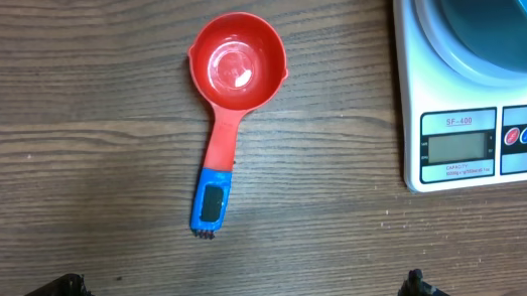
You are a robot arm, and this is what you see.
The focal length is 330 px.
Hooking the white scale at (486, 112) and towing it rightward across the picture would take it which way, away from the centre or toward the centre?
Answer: away from the centre
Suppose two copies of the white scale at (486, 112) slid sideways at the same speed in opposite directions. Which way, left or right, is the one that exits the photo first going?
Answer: right
